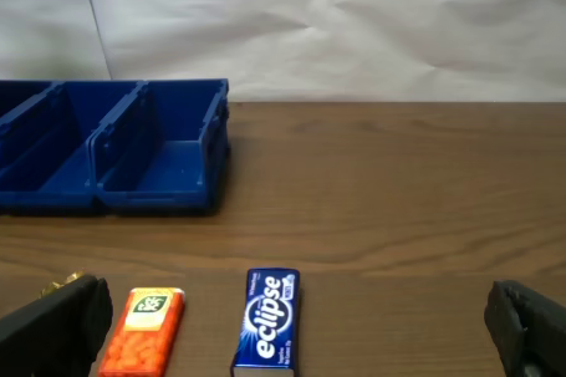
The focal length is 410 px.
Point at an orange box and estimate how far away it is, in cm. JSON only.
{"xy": [139, 345], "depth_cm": 25.4}
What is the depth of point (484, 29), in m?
0.566
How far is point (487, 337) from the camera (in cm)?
27.6
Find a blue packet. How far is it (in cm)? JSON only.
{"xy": [264, 357], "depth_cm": 23.9}
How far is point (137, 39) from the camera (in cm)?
56.8
